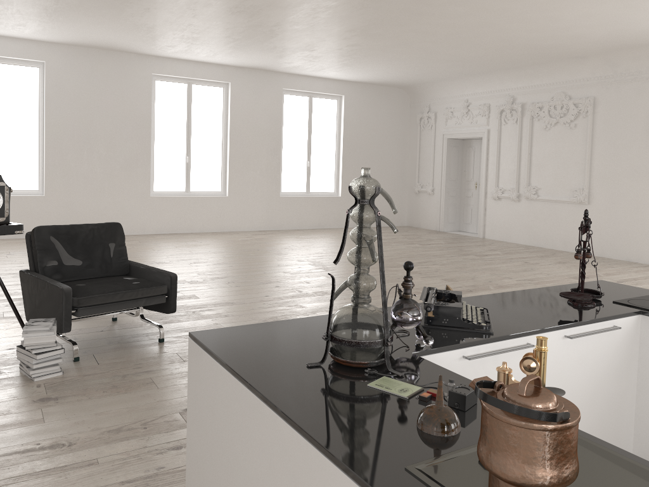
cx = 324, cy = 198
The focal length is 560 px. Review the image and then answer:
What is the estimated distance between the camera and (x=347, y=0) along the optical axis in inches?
298

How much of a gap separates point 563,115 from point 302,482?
1153 centimetres

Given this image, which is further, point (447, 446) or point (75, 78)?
point (75, 78)

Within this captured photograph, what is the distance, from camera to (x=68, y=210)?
11291 millimetres

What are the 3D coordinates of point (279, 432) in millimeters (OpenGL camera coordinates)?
(-119, -622, -1493)

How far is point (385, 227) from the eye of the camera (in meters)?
15.1

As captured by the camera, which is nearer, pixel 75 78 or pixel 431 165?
pixel 75 78

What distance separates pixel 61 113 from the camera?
11.1m

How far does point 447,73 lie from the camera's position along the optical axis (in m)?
13.0

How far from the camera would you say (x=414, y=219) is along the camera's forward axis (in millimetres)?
15573

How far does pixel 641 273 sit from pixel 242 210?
8.27 meters

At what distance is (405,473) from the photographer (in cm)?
120

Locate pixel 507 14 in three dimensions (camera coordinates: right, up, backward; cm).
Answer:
(262, 263, -803)

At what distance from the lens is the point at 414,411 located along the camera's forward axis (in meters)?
1.51

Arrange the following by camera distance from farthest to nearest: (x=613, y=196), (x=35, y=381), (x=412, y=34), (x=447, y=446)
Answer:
(x=613, y=196), (x=412, y=34), (x=35, y=381), (x=447, y=446)

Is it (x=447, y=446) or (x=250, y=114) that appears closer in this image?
(x=447, y=446)

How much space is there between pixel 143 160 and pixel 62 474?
985cm

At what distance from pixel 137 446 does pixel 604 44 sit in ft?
31.8

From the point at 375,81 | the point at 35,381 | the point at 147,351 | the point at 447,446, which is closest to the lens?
the point at 447,446

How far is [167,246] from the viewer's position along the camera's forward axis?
10343mm

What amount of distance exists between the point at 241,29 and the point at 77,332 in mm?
6008

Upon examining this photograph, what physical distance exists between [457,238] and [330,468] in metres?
12.2

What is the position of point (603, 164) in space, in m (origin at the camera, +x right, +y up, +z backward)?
(5.38, 0.66, -10.80)
